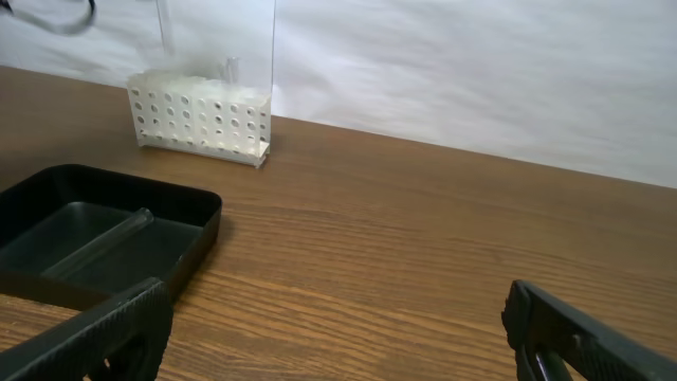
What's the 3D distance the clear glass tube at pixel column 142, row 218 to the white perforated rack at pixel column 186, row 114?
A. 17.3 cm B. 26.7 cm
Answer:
A.
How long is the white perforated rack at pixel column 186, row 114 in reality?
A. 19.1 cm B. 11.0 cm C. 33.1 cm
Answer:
A.
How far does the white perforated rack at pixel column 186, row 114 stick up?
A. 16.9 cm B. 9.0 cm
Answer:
B.
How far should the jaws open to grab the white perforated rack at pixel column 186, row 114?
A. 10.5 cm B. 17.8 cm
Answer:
A.
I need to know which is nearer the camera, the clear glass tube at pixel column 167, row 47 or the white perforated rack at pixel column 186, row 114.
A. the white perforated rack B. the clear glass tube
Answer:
A.
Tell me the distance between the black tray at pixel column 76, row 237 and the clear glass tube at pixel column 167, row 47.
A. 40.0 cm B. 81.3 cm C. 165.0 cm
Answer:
A.
